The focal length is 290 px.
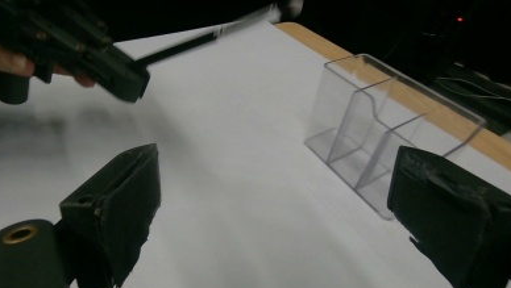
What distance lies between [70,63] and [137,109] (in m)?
0.165

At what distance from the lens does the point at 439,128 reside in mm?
259

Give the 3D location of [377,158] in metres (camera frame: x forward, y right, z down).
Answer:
(0.256, 0.107, 0.013)

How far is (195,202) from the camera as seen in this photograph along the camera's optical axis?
0.874 feet

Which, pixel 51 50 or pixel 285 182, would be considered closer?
pixel 51 50

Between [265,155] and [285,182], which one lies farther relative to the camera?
[265,155]

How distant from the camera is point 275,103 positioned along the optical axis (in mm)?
395

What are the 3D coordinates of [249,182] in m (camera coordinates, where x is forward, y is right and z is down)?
(0.291, -0.006, 0.039)

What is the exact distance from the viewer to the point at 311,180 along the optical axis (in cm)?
30.1

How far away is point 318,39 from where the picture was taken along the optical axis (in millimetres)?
615

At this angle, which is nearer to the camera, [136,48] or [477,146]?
[477,146]

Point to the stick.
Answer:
(217, 32)

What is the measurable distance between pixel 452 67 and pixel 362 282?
2.158 meters

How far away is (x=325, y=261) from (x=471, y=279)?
0.184m

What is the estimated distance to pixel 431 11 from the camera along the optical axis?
1.401 metres

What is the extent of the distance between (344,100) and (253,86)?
183mm

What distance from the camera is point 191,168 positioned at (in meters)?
0.296

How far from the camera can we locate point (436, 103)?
0.839 ft
